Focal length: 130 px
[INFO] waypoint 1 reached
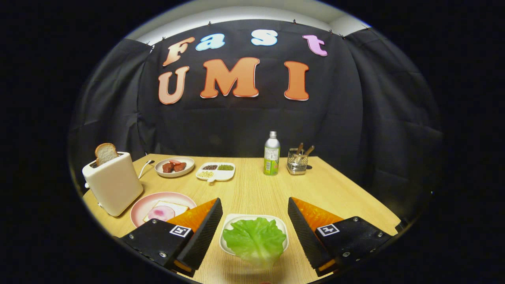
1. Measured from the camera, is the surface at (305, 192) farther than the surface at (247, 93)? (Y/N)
N.
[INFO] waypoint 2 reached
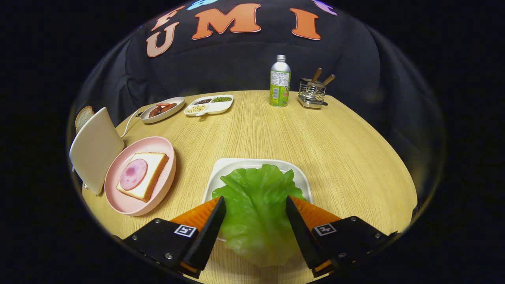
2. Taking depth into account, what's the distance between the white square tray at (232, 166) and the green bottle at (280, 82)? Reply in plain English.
Roughly 12.7 inches.
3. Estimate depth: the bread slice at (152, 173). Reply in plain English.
6.3 inches from the camera.
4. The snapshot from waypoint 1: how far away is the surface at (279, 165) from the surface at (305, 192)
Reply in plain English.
~10.6 inches
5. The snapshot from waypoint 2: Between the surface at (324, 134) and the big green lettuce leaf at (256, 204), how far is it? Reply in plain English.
9.9 inches
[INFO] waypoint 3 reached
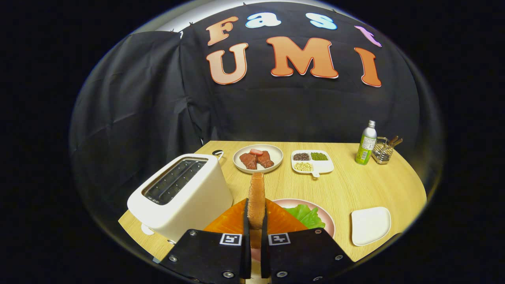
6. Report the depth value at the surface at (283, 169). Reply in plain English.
It's about 18.6 inches away.
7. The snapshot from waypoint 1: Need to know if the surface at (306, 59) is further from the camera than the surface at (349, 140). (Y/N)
N.
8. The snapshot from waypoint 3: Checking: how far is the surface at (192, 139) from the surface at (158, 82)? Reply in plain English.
Around 23.6 inches, point to point.
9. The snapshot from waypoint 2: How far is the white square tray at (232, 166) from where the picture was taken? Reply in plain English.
Depth: 8.1 inches.
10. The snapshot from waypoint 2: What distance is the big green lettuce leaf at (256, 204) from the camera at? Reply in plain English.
Around 5.2 inches.
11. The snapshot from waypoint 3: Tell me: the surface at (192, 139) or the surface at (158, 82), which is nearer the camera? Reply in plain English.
Should be the surface at (158, 82).
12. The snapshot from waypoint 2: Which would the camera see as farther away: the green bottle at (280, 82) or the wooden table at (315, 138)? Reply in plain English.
The green bottle sits farther back.
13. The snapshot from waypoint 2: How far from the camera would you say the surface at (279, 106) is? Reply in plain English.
Roughly 16.5 inches.
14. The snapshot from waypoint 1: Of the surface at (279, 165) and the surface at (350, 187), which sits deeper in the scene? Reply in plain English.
The surface at (279, 165) is the more distant one.
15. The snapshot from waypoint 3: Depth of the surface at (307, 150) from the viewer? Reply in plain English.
I'd say 22.0 inches.
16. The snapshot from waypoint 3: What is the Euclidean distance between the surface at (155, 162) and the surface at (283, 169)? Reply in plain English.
Approximately 32.9 inches.
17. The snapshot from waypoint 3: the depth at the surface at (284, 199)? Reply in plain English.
The surface at (284, 199) sits about 11.3 inches away.
